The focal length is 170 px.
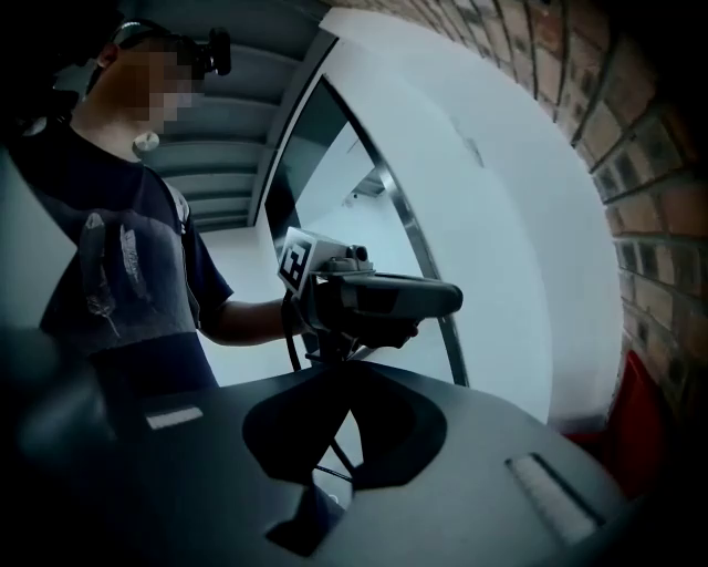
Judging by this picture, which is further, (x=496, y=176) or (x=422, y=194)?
(x=422, y=194)

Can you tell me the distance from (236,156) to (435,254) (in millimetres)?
2186

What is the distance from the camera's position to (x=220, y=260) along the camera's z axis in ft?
7.232

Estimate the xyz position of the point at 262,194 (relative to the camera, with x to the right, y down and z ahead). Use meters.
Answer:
(-1.258, -1.194, 2.035)

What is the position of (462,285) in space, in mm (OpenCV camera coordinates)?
(377, 18, 517)

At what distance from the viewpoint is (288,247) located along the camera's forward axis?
0.613ft

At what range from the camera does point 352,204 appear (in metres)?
3.542

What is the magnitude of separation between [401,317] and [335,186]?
2.597 metres

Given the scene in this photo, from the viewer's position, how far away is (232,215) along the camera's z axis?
2309 millimetres

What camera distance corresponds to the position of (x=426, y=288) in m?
0.124

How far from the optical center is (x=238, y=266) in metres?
2.333

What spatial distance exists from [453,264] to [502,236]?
18.5 cm

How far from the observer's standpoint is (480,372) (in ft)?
1.643

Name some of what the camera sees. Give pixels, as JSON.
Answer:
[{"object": "red fire extinguisher box", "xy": [641, 422]}]

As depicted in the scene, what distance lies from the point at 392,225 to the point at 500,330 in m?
3.887

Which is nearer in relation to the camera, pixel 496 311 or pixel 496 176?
pixel 496 176

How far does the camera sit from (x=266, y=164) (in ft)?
5.222

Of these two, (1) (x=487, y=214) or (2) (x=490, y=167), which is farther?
(1) (x=487, y=214)
